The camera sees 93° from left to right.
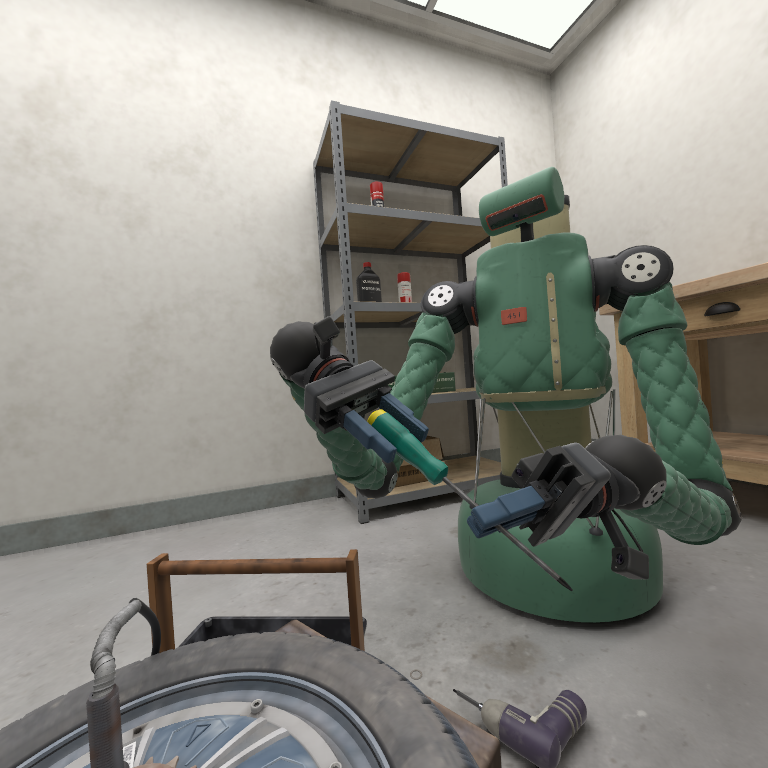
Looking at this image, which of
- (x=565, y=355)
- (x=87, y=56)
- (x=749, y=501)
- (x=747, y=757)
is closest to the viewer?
(x=747, y=757)

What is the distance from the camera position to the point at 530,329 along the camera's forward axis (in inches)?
36.74

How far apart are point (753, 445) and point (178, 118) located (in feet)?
9.459

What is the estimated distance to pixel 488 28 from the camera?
219.8 cm

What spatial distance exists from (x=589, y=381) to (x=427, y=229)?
1286mm

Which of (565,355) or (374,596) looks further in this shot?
(374,596)

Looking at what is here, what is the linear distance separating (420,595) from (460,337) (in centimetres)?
159.1

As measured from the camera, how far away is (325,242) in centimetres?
193.9

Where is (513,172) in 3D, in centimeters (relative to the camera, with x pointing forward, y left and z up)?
(245.2, -87.5, 143.0)

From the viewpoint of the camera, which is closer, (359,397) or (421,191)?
(359,397)

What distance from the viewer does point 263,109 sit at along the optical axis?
1.884 m

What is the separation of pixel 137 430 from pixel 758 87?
3.136 metres

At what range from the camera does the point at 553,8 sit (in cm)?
210.8

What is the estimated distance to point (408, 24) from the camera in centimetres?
214.8

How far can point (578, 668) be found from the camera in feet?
2.347

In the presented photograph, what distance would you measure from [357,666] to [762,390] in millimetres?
2191

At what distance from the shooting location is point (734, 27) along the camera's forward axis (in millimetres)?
1639

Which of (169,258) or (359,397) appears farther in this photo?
(169,258)

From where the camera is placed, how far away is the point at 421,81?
221.9 cm

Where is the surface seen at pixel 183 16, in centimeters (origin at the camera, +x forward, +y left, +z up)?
(176.2, 97.4, 178.5)

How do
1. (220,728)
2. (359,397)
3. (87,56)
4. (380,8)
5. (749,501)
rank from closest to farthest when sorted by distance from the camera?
1. (220,728)
2. (359,397)
3. (749,501)
4. (87,56)
5. (380,8)

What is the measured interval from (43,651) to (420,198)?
2.442 meters

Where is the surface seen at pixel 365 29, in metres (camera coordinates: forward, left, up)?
(2.097, 0.107, 2.049)
